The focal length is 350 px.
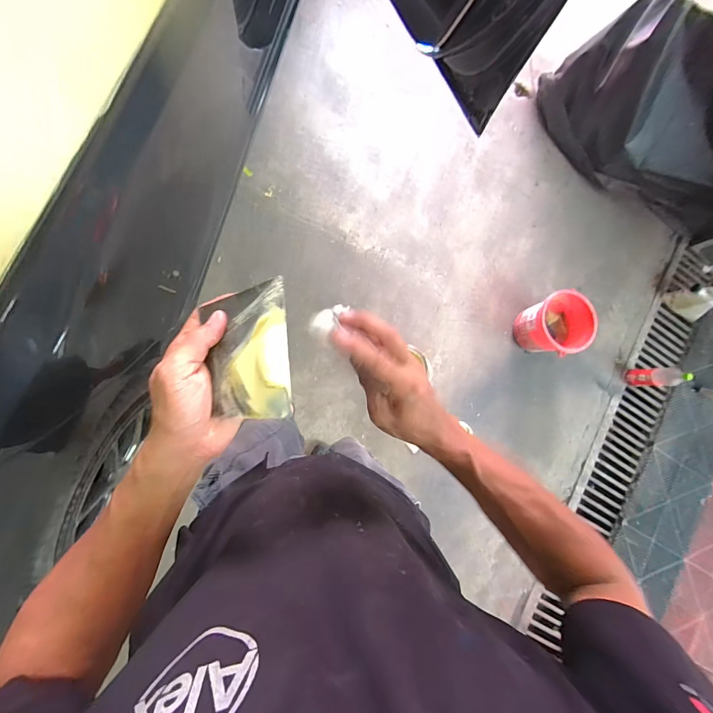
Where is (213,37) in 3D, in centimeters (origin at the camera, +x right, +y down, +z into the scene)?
(-32.1, -71.3, 77.6)

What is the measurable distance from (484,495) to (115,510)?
0.350 meters

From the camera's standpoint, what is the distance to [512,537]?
1.230 feet

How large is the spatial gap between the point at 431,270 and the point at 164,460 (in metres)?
1.385

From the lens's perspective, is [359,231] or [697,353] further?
[697,353]

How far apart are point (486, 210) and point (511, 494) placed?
1.485m

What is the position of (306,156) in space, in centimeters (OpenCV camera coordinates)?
(-20.3, -81.4, 141.5)

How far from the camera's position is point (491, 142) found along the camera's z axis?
159.5 centimetres

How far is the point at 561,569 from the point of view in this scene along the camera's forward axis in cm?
34.4

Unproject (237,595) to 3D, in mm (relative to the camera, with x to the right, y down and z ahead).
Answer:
(-93, 186, 270)

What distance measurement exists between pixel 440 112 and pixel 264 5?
809 millimetres

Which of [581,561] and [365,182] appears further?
[365,182]

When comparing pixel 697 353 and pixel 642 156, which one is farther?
pixel 697 353

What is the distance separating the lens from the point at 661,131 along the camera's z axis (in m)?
1.435

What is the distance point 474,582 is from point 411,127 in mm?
1968

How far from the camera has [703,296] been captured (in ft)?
5.172

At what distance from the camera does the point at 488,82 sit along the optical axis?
1072mm

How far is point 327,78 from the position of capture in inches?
57.95

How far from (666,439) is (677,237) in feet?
3.297

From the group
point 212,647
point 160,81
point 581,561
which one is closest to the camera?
point 212,647

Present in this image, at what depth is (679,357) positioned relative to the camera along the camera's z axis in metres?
1.707

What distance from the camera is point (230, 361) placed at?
1.014 ft

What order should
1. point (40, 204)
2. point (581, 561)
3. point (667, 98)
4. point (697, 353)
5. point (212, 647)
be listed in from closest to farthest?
point (212, 647) → point (581, 561) → point (40, 204) → point (667, 98) → point (697, 353)
